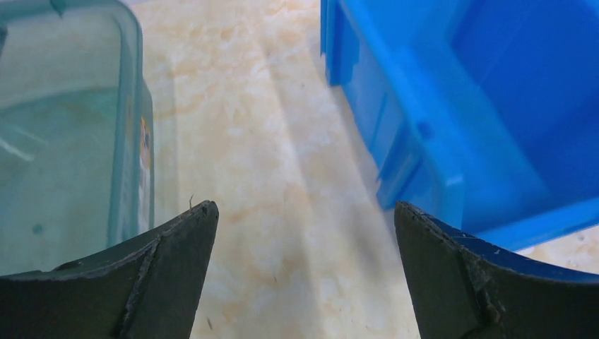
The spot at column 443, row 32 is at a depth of 0.31m.
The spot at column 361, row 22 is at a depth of 0.19m.
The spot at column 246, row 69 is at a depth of 0.33m.
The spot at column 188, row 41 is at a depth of 0.35m.
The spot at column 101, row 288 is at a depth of 0.07m.
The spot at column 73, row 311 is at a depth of 0.06m.
